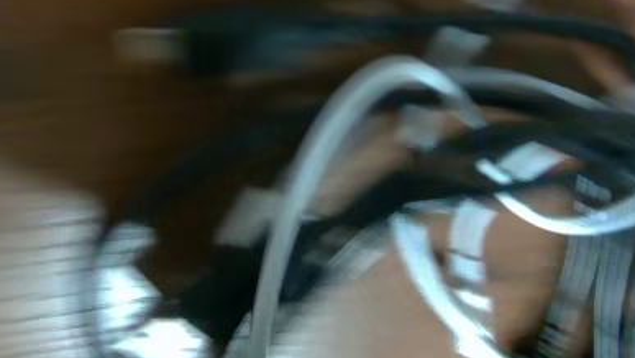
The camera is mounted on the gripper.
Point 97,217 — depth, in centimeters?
10.3 cm

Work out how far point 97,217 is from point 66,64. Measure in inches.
1.2 in

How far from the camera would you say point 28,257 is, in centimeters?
10.1 cm

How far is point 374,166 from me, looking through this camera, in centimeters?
11.7 cm

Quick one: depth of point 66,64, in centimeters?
9.1 cm

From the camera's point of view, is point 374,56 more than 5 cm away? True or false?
true

